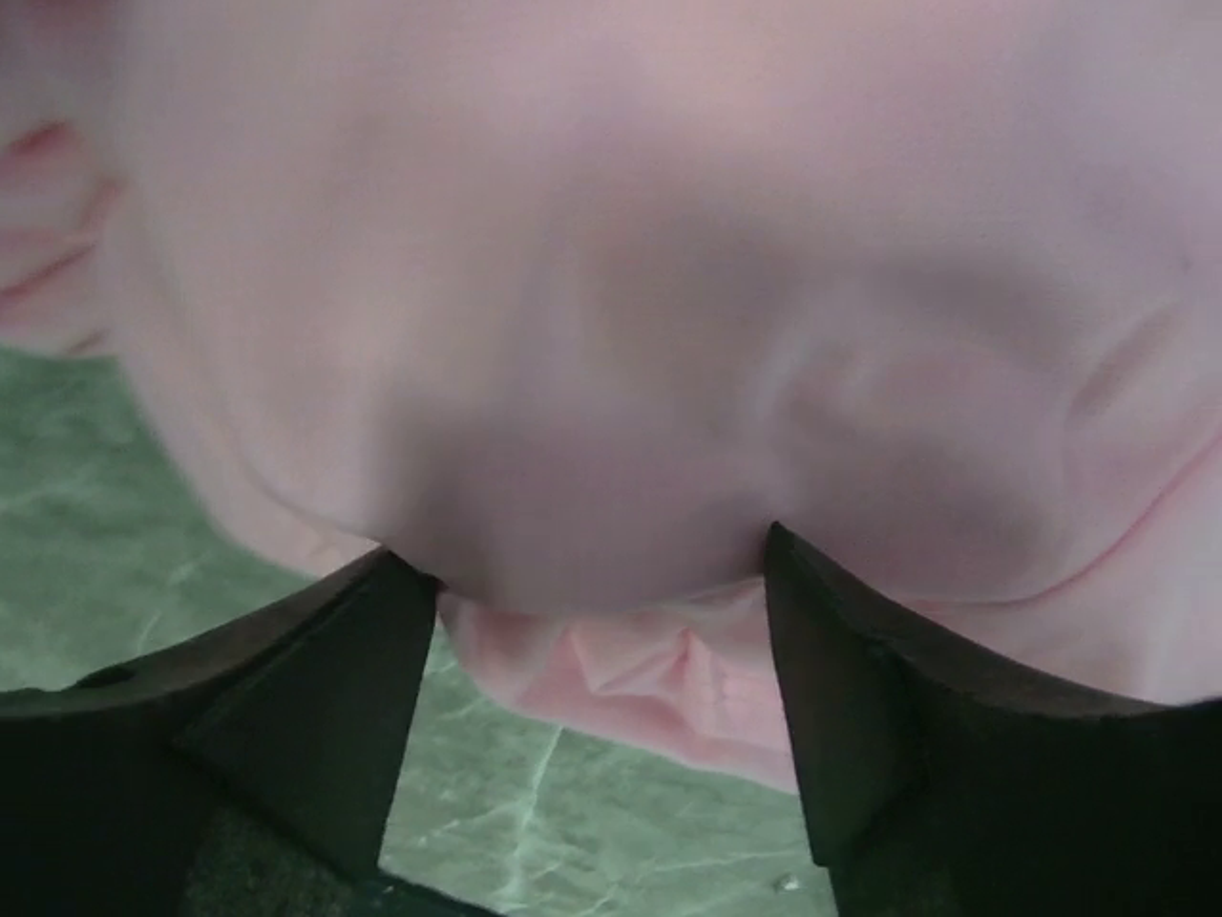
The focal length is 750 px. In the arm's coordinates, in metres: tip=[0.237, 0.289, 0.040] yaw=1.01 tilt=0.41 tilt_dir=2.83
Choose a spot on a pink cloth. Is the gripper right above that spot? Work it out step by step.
Pink cloth: at (545, 297)
Where the gripper would land: (599, 548)
Gap right in the image ~ -0.004 m
Gap up in the image ~ 0.055 m
Image right, in the arm's axes = (cos(yaw), sin(yaw)) = (cos(1.01), sin(1.01)) = (0.532, 0.847)
Image up, in the arm's axes = (-sin(yaw), cos(yaw)) = (-0.847, 0.532)
Move = gap right * image right + gap up * image up = -0.004 * (0.532, 0.847) + 0.055 * (-0.847, 0.532) = (-0.049, 0.026) m
Goal = tip + move = (0.237, 0.289) + (-0.049, 0.026) = (0.188, 0.315) m
Distance to move = sqrt((-0.049)**2 + 0.026**2) = 0.055 m
Lined up (within 0.02 m)? 0.055 >= 0.02, so no
